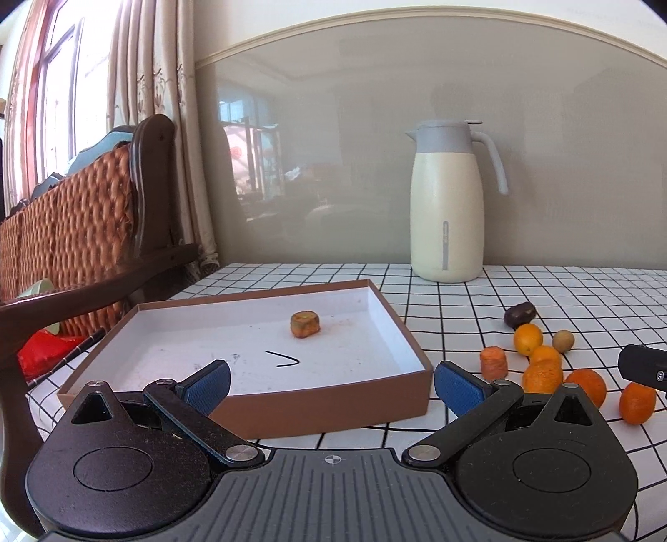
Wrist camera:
Q: I want the one farther from the camera, the spot at (454, 212) or the box at (325, 411).
A: The spot at (454, 212)
Q: What is the depth value of the spot at (259, 265)? Round it.
A: 0.67 m
Q: Depth to the spot at (498, 101), please. Round it.
A: 0.47 m
Q: The spot at (325, 50) is how far from the camera? Round it.
A: 0.52 m
Q: Has the spot at (363, 24) got more than 0.3 m of space between it and the camera?
A: Yes
Q: hey which is further back, the spot at (297, 290) or the spot at (336, 344)
A: The spot at (297, 290)
